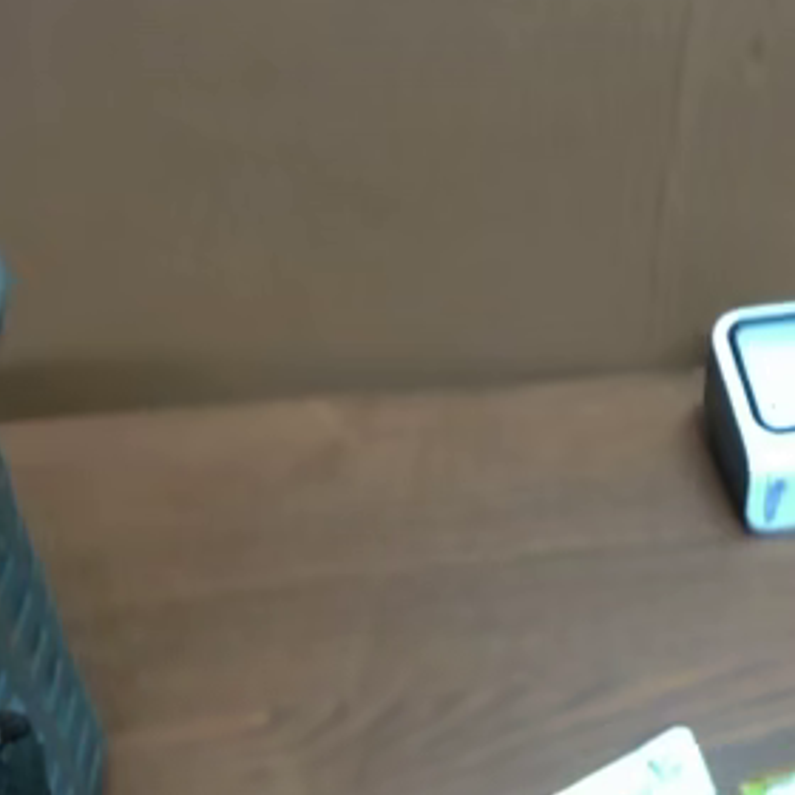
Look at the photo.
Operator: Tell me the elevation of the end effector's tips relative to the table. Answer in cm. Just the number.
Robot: 35.3
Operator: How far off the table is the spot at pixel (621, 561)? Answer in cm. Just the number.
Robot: 0.0
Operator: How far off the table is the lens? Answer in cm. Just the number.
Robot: 44.3
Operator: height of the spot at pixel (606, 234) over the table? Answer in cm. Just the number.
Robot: 11.1
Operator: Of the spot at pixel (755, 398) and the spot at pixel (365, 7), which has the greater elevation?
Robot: spot at pixel (365, 7)
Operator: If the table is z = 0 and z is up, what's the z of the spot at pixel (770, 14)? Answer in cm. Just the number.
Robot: 25.1
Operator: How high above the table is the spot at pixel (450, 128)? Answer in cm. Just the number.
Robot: 19.1
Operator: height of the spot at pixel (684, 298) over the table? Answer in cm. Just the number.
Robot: 5.5
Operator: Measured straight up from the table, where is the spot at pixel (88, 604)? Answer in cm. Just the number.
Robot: 0.0
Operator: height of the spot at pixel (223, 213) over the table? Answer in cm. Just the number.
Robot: 14.0
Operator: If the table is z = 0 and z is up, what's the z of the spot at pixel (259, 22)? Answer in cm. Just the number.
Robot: 25.9
